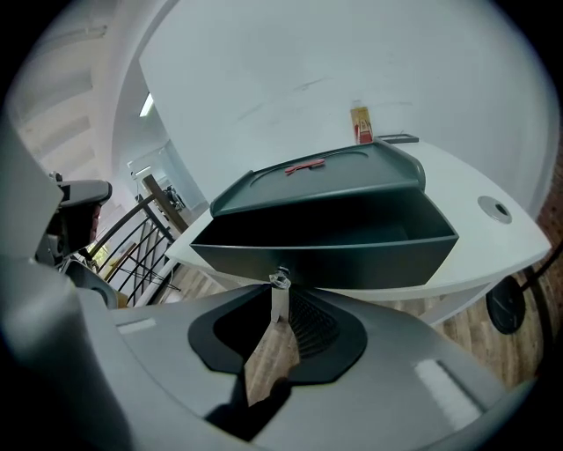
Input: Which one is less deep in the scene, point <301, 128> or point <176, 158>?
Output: That's point <301, 128>.
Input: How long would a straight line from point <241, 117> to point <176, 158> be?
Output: Close to 419.1 centimeters.
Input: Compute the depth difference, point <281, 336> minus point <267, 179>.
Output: by 42.6 centimeters
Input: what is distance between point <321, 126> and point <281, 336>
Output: About 110.3 centimeters, straight-line.
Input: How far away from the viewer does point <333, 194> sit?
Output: About 10.9 centimeters.
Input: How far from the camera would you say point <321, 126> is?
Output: About 48.1 centimeters from the camera.
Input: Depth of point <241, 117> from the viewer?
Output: Its depth is about 54.2 centimeters.
